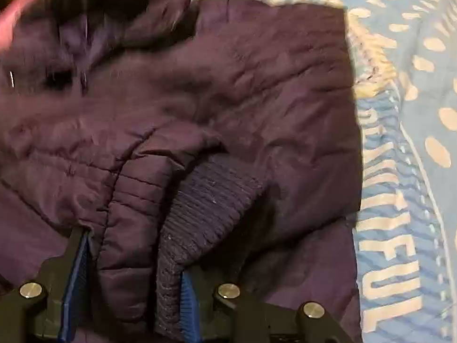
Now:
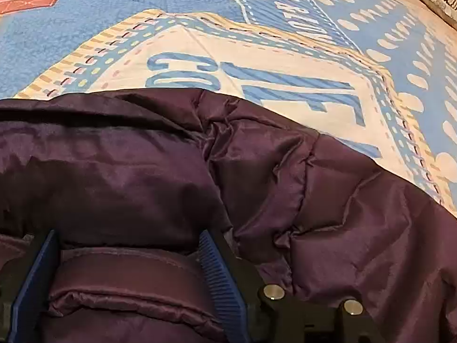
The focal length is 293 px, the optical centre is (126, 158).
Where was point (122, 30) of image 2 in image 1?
out of view
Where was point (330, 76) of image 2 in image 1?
out of view
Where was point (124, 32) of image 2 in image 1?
out of view
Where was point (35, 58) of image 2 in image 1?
hidden
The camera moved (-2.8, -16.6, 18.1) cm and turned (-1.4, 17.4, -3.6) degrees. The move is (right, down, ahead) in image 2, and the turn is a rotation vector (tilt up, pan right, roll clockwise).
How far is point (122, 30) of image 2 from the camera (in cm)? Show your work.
In image 1: out of view, so can't triangulate
Depth: about 21.6 cm
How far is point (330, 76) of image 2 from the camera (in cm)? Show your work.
In image 1: out of view, so can't triangulate
Depth: about 17.1 cm
